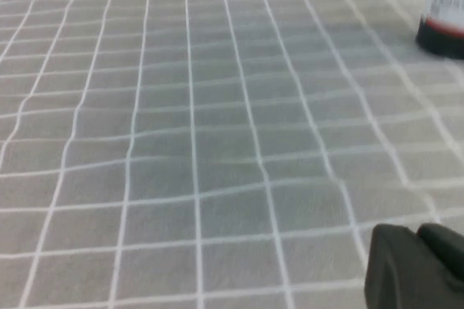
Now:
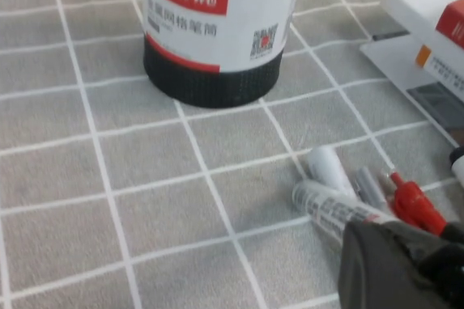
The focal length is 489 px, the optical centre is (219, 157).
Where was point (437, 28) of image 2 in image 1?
out of view
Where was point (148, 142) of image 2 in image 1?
[429, 72]
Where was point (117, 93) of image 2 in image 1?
[405, 53]
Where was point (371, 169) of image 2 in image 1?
out of view
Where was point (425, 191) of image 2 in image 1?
out of view
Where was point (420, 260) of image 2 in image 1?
on the gripper
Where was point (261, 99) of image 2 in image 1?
out of view
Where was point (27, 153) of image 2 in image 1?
[362, 73]
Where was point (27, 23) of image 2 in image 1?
[342, 26]
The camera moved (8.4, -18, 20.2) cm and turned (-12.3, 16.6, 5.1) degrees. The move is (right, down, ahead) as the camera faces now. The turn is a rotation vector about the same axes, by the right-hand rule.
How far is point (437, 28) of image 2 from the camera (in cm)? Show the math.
In image 1: out of view, so can't triangulate
Depth by eye: about 27.4 cm
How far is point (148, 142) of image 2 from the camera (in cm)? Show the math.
In image 1: (429, 72)
Lens distortion: small
Without the rotation = (429, 72) rotated by (12.3, -16.6, -5.1) degrees = (271, -44)
Disparity in y = -44 - 142 = -186 px
Pixels from centre = -44 - 157 = -201 px
Depth = (focal length * move down - pixels from centre * move ahead) / disparity = (489 * (-18) - (-201) * 20.2) / (-186) = (-8802 - (-4060.2)) / (-186) = -4741.8 / (-186) = 25.5 cm
